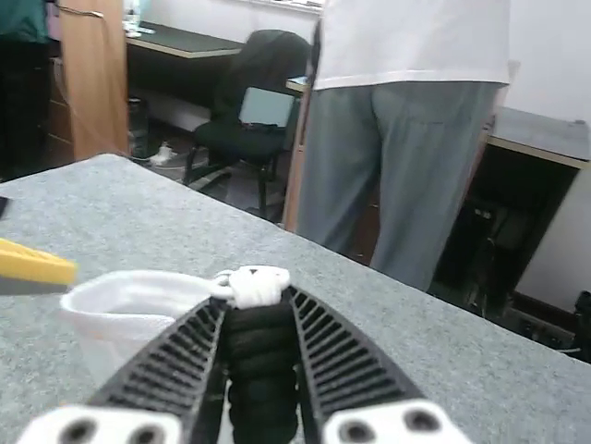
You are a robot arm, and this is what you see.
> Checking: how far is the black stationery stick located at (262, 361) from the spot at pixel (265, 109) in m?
1.948
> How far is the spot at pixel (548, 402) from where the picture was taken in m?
0.416
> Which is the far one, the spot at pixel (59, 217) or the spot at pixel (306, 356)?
spot at pixel (59, 217)
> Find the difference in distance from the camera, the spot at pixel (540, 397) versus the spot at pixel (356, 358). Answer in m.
0.325
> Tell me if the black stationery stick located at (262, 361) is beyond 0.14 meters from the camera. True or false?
false
